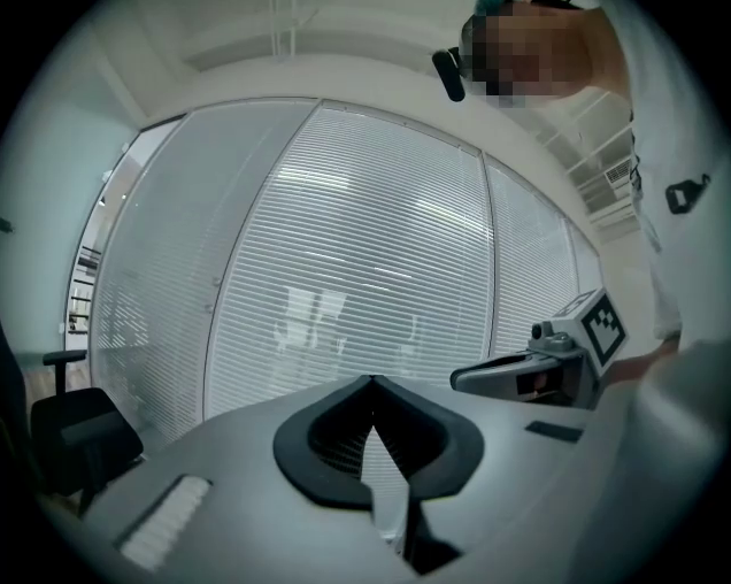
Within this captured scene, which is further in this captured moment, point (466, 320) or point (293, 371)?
point (466, 320)

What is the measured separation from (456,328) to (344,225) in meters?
0.602

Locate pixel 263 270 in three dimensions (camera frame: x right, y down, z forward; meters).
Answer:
(-0.362, -0.076, 0.564)

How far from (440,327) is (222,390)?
2.809 ft

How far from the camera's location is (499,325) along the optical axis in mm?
673

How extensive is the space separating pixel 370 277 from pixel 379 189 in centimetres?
40.3

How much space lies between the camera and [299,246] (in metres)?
0.597

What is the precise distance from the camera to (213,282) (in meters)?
0.506

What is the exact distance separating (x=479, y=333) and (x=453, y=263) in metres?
0.326

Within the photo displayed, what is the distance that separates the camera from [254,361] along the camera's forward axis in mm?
516

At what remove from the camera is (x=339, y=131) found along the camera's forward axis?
0.711m

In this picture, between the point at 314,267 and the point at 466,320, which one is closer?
the point at 314,267

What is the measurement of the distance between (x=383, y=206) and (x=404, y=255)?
23.0cm

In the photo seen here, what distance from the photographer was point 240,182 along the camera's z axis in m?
0.583

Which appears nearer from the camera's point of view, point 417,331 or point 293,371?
point 293,371

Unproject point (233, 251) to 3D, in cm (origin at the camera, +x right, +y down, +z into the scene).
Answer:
(-48.7, -15.1, 54.5)

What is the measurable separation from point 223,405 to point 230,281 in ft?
1.521

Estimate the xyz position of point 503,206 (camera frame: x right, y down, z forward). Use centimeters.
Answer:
(82.1, -51.0, 80.2)

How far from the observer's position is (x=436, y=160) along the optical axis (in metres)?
0.775

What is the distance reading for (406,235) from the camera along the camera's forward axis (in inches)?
26.36

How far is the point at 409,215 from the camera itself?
27.04 inches
